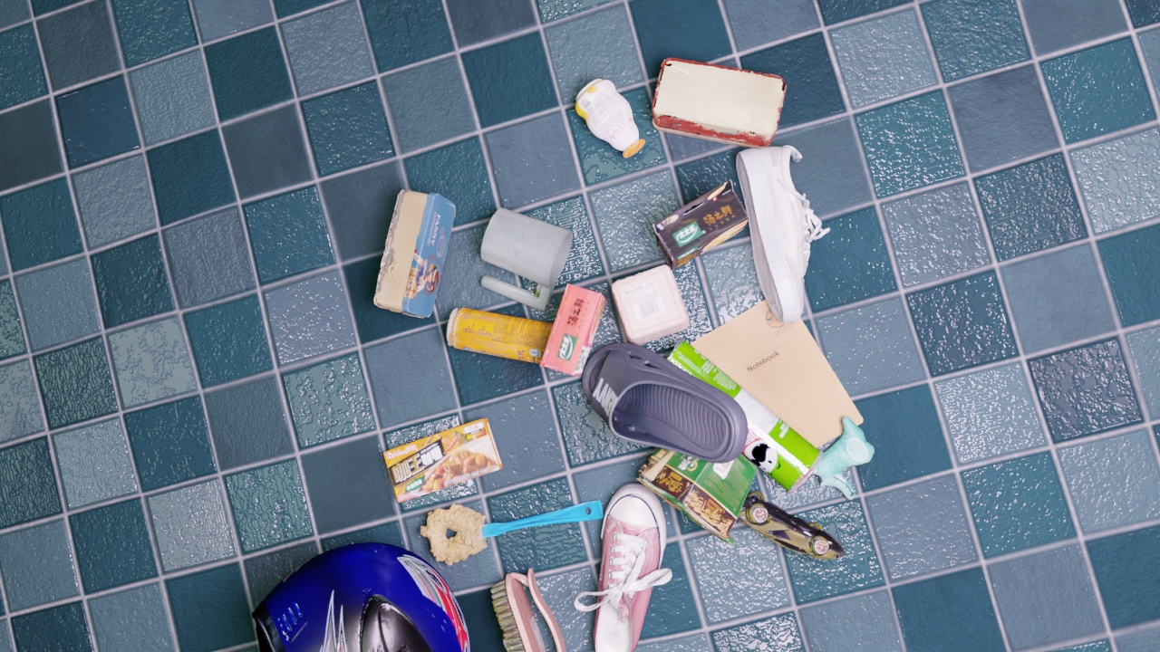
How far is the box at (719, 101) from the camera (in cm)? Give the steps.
Opposite edges: (653, 93), (781, 115)
Real span ≈ 17.3 cm
Span in pixels = √((781 - 653)² + (115 - 93)²) = 130 px
Focal length ≈ 830 px
Distance from the camera = focal length × real span / span in pixels = 830 × 17.3 / 130 = 110.5 cm
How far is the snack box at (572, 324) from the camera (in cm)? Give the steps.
Opposite edges: (587, 289), (560, 372)
Real span ≈ 11.6 cm
Span in pixels = √((587 - 560)² + (372 - 289)²) = 87 px
Distance from the camera = focal length × real span / span in pixels = 830 × 11.6 / 87 = 110.7 cm
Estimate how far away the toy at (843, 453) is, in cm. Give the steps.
Opposite edges: (856, 424), (823, 485)
Real span ≈ 9.2 cm
Span in pixels = √((856 - 823)² + (485 - 424)²) = 69 px
Distance from the camera = focal length × real span / span in pixels = 830 × 9.2 / 69 = 110.7 cm
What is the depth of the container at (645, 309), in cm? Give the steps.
Opposite edges: (637, 273), (659, 338)
Real span ≈ 9.1 cm
Span in pixels = √((659 - 637)² + (338 - 273)²) = 69 px
Distance from the camera = focal length × real span / span in pixels = 830 × 9.1 / 69 = 109.5 cm
